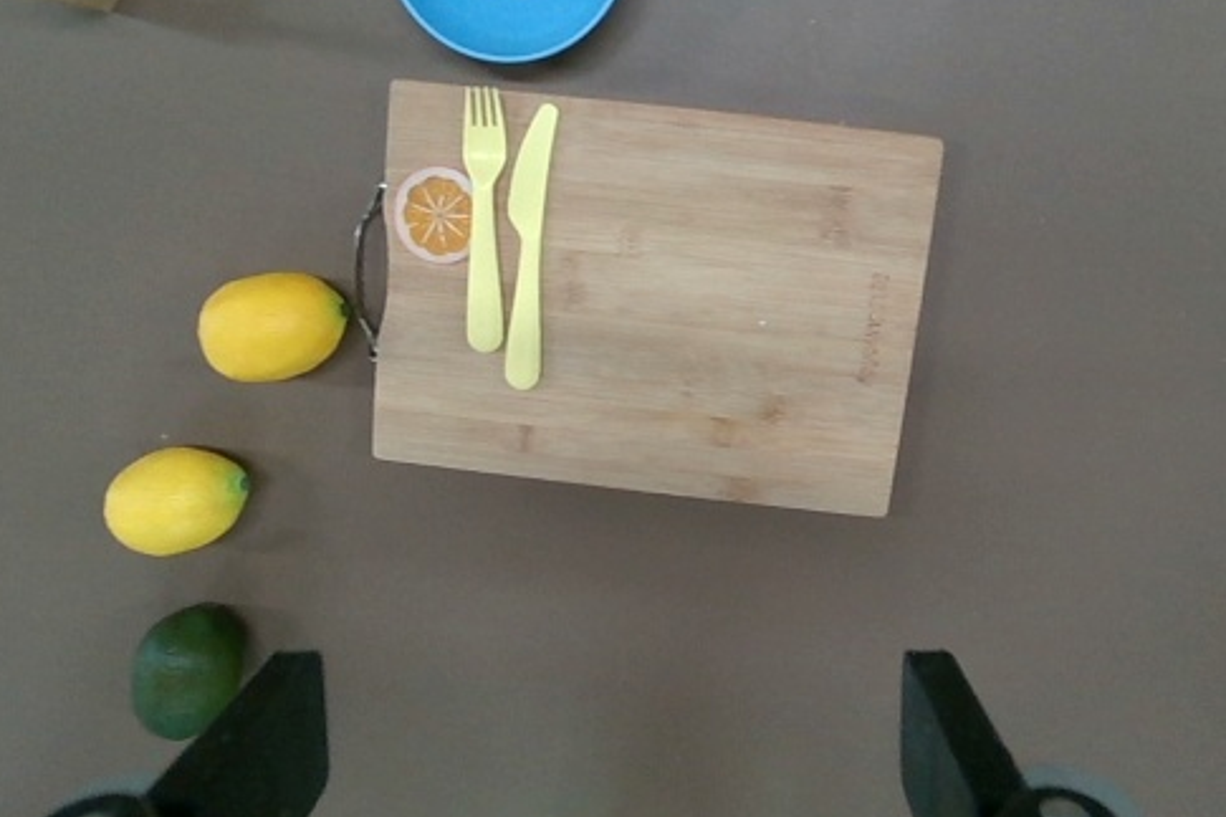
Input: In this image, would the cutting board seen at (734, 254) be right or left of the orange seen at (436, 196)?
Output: Right
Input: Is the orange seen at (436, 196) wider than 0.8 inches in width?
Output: Yes
